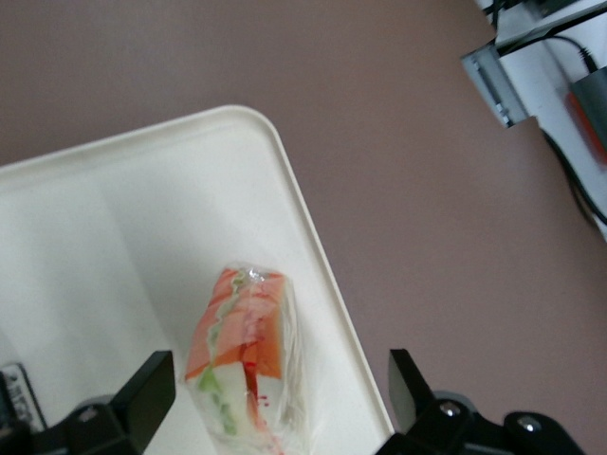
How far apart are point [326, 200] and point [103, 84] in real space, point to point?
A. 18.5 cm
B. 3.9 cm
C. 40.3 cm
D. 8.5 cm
A. 18.5 cm
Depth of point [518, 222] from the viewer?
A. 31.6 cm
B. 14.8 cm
A. 31.6 cm
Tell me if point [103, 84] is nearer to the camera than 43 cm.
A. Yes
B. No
A. Yes
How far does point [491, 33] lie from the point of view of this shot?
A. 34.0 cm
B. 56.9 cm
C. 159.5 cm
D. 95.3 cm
A. 34.0 cm
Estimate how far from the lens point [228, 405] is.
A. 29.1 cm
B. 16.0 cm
B. 16.0 cm
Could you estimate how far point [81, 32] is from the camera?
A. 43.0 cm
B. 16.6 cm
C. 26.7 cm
C. 26.7 cm
